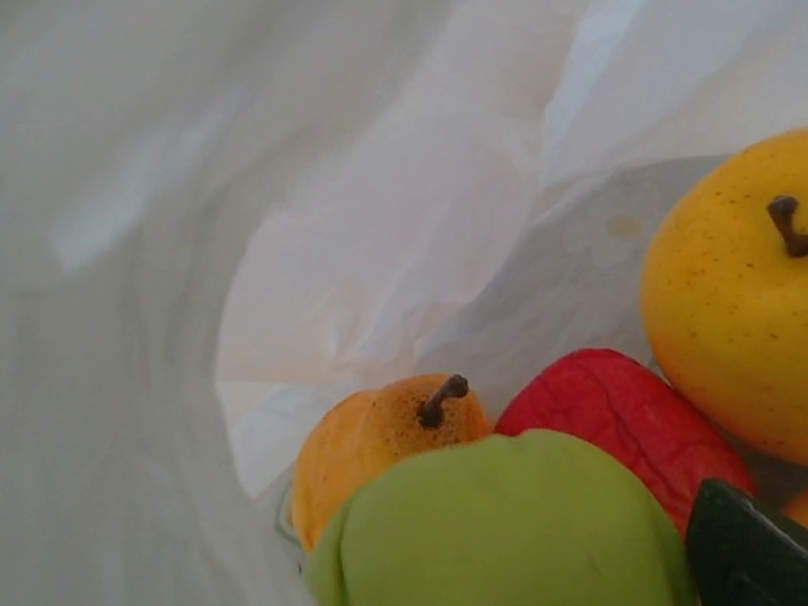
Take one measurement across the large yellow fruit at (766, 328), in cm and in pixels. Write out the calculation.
Actual size ≈ 7.1 cm
Edge pixels: (766, 141), (766, 449)
Size in pixels = 449 − 141 = 308 px
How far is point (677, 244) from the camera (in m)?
0.14
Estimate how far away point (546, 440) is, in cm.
10.5
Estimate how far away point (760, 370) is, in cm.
12.1
